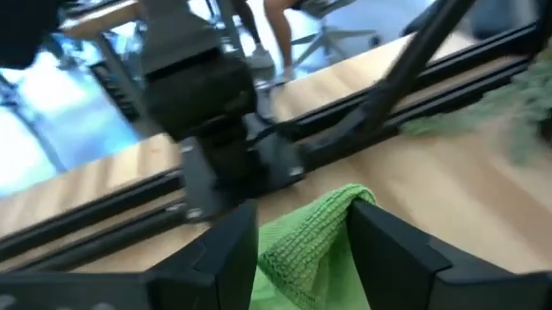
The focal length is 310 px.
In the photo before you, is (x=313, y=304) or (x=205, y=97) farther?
(x=205, y=97)

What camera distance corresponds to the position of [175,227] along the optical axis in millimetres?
322

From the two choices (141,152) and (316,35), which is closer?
(141,152)

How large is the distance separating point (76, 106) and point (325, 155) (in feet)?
10.23

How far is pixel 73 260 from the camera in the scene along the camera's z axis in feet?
1.02

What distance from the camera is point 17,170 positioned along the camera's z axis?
2.20 metres

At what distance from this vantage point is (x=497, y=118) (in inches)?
12.31

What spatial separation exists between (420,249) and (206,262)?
4.6cm

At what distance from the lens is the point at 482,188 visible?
264mm

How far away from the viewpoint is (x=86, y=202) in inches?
15.41

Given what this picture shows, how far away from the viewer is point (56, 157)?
2.19m

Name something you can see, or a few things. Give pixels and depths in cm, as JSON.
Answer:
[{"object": "potted plant", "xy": [545, 104], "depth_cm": 23.6}]

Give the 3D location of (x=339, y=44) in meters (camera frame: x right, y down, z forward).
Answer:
(0.444, -0.779, 2.175)

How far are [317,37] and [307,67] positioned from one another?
0.30 metres

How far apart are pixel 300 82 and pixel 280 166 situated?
0.20m

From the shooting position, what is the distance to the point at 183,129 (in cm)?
25.3

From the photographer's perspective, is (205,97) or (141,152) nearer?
(205,97)

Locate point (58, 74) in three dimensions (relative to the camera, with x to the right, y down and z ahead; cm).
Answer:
(-255.0, -94.3, 355.6)
